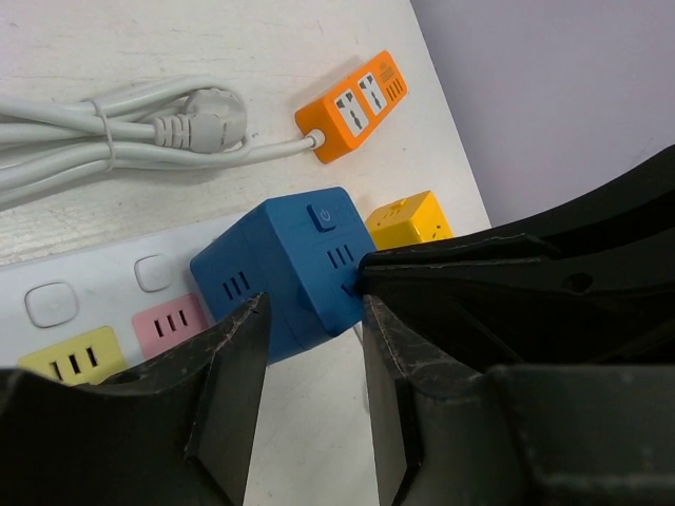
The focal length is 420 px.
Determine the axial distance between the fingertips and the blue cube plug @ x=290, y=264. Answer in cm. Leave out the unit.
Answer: 1.4
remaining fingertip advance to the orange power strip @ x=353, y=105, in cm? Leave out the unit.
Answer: 23.3
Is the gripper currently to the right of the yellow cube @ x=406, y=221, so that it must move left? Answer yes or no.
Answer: no
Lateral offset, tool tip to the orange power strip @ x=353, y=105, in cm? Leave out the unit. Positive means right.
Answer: 2.4
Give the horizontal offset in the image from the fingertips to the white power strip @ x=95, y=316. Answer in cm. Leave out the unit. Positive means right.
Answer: -8.7
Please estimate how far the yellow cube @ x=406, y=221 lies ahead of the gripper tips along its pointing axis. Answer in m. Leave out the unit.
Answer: 0.142
